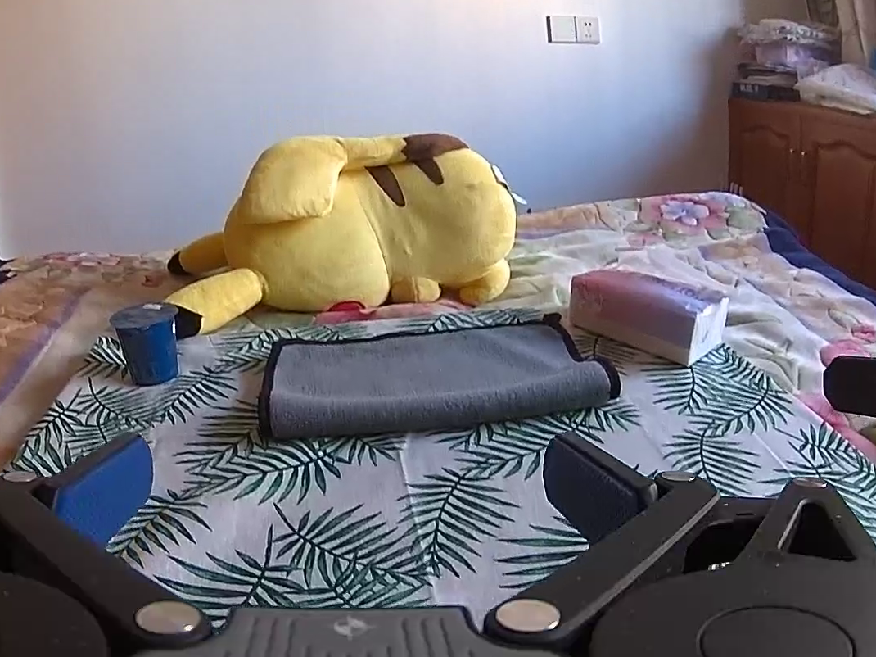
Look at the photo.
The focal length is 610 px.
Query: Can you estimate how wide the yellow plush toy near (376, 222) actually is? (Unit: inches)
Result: around 8.7 inches
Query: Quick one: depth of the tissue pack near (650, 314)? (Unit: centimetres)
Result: around 55.2 centimetres
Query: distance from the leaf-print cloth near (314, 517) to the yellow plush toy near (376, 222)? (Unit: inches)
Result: around 18.5 inches
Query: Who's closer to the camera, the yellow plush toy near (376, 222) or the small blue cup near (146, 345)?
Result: the small blue cup
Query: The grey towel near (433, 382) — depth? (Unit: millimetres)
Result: around 528 millimetres
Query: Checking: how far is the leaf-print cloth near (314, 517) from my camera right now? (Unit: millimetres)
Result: around 380 millimetres
